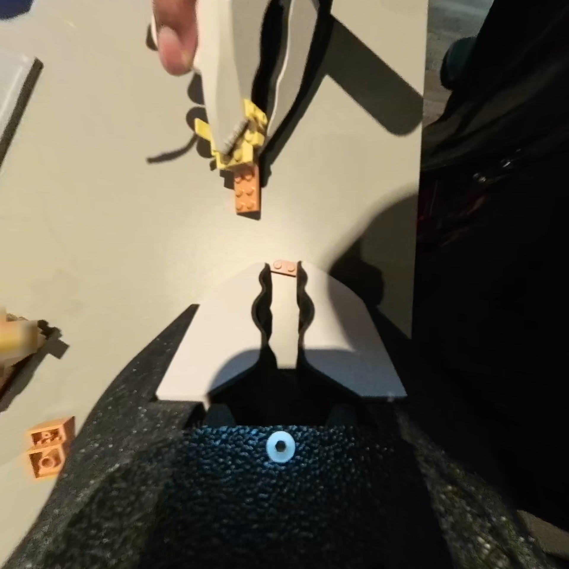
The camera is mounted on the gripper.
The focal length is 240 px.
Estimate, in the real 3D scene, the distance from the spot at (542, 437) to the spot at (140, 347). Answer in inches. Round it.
The direct distance between the spot at (542, 437) and the spot at (140, 347) works out to 10 in.

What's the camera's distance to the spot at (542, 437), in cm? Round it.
The range from the camera to the spot at (542, 437) is 15 cm.

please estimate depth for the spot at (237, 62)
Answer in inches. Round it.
The depth of the spot at (237, 62) is 4 in.

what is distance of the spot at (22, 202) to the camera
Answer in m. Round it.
Relative to the camera, the spot at (22, 202) sits at a depth of 0.14 m.

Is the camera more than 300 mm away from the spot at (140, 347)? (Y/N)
N

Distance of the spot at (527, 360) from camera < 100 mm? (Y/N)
N

